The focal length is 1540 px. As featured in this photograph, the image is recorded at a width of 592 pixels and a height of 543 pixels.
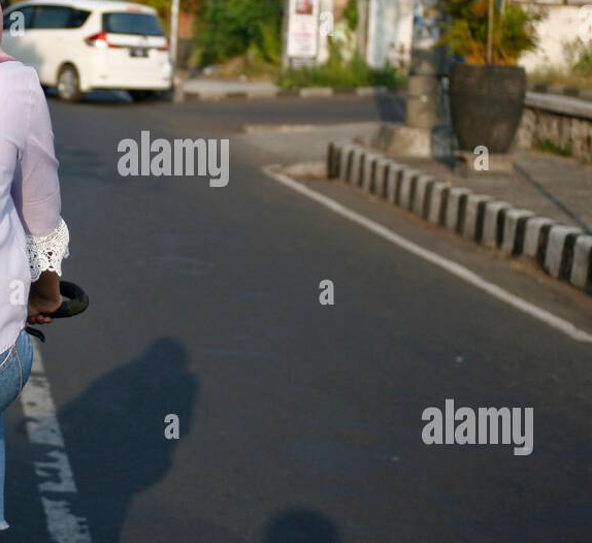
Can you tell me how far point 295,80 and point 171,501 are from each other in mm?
27299

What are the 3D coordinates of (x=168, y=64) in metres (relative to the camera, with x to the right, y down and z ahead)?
(-2.22, -3.61, 26.61)

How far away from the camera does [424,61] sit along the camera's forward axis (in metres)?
16.9

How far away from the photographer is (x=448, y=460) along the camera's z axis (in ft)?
20.6

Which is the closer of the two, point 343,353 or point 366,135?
point 343,353

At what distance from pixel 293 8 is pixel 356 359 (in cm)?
2627

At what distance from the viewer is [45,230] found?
338 centimetres

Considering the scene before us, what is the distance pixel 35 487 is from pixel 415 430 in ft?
5.96

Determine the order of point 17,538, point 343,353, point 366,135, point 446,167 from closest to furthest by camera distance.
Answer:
point 17,538, point 343,353, point 446,167, point 366,135

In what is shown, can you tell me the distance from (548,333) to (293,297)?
1.58 metres

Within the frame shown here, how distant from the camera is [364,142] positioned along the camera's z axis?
1823cm

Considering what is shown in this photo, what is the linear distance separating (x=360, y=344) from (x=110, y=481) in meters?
2.83

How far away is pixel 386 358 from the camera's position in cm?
797

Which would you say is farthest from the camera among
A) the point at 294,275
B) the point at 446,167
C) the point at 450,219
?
the point at 446,167

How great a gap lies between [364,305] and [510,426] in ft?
8.80

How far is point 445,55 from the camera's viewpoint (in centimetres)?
1690

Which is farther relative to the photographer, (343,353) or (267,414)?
(343,353)

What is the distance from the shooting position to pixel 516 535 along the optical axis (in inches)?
213

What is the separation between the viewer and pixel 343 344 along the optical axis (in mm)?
8273

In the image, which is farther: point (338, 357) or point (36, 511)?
point (338, 357)

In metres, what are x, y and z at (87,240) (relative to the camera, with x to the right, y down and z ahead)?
(-1.54, -0.23, 11.30)

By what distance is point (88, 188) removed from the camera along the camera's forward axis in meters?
14.3

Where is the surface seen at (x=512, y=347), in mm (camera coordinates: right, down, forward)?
(1166, 408, 8465)
